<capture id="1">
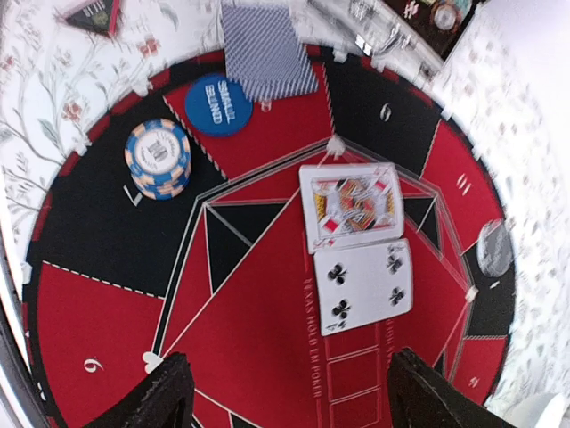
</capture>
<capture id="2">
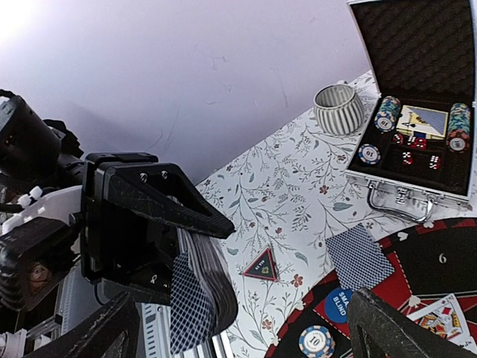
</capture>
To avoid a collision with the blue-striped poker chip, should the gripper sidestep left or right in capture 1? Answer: Right.
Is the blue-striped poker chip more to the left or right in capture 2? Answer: Right.
